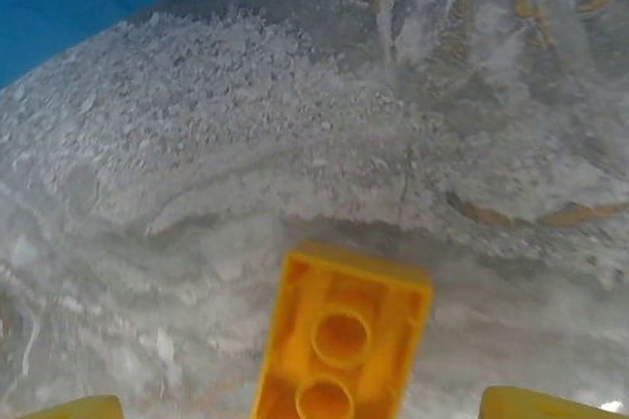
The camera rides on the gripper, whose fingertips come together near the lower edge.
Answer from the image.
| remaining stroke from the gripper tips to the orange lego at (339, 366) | 15 millimeters |
